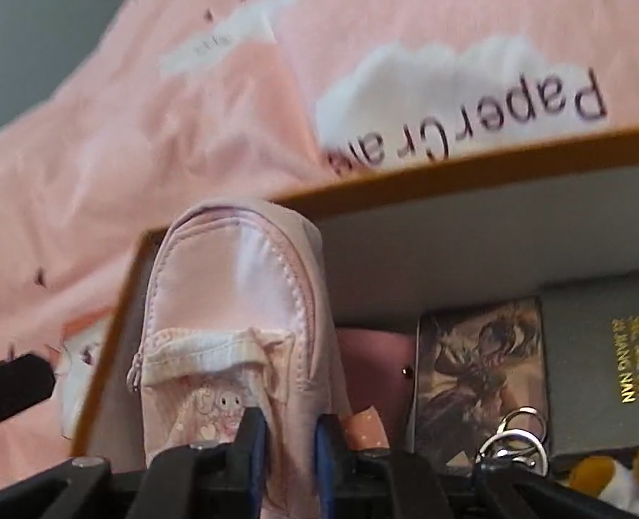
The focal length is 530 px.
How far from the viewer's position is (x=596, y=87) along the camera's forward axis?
0.737ft

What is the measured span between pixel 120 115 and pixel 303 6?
19.5cm

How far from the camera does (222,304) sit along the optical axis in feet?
0.495

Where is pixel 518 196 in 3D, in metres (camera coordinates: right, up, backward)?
(0.069, 0.023, -0.178)

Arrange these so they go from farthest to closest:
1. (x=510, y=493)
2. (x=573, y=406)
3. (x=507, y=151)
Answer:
(x=573, y=406) > (x=507, y=151) > (x=510, y=493)

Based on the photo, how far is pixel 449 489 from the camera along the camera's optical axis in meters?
0.083

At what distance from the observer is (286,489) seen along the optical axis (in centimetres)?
12.4

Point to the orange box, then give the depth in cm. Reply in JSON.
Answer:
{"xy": [580, 148], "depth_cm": 15.5}

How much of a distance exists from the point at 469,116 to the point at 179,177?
214 millimetres

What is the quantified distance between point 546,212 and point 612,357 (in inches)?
2.55

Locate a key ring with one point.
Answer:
(514, 438)

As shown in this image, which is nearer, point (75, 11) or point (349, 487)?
point (349, 487)

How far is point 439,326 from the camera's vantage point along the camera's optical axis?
244mm

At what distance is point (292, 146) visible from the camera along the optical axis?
1.107ft

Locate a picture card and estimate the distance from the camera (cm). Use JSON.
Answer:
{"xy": [482, 367], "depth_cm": 22.4}

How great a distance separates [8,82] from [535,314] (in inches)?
59.68

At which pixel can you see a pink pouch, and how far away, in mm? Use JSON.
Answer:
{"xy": [374, 349], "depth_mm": 257}

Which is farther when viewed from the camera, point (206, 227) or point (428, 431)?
point (428, 431)

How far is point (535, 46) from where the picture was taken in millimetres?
242

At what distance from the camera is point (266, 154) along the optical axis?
0.344 m

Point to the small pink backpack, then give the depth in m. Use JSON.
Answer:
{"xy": [230, 345], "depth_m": 0.140}

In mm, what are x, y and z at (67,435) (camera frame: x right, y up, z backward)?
(-164, -113, -309)
